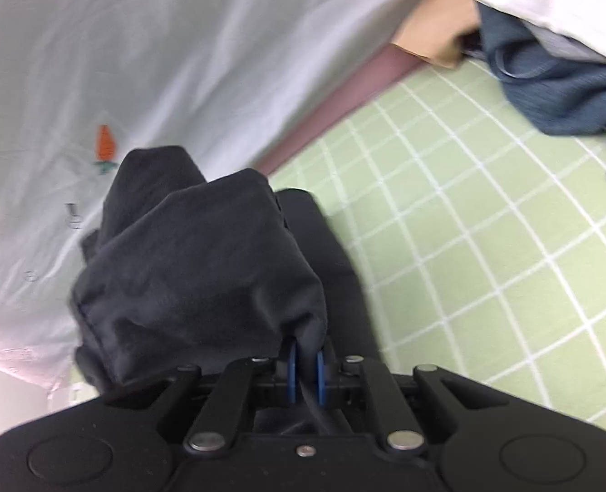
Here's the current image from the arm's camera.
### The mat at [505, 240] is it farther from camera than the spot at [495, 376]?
Yes.

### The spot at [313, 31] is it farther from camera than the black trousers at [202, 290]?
Yes.

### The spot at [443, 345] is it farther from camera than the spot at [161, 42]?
No.

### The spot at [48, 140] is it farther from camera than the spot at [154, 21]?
Yes.

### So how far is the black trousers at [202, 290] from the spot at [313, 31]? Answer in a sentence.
The real-world distance between the black trousers at [202, 290] and the spot at [313, 31] is approximately 31.8 centimeters.

